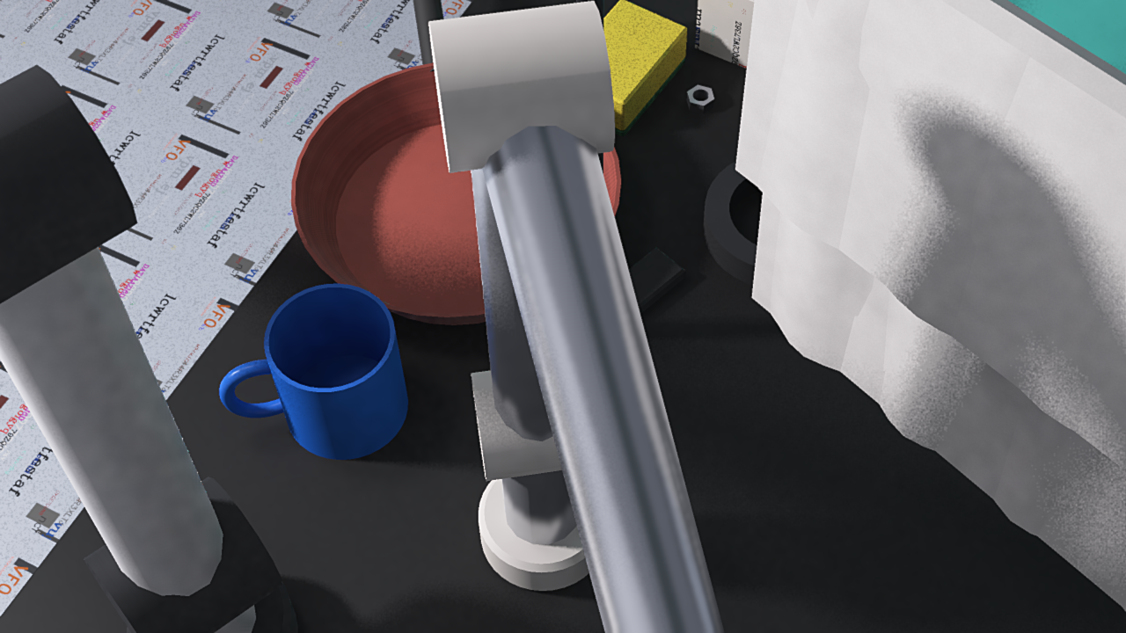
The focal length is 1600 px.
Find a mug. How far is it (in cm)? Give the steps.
Position in the image: (330, 356)
Edge pixels: (294, 437), (368, 291)
Size in the image = √((368 - 294)² + (437 - 291)²) = 164 px
Actual size ≈ 11.1 cm
Distance = focal length · actual size / size in the image = 1600 · 11.1 / 164 = 108.3 cm
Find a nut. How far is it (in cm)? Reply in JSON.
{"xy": [700, 94], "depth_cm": 126.1}
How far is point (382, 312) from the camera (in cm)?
105.5
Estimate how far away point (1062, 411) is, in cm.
74.9
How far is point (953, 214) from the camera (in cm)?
72.5
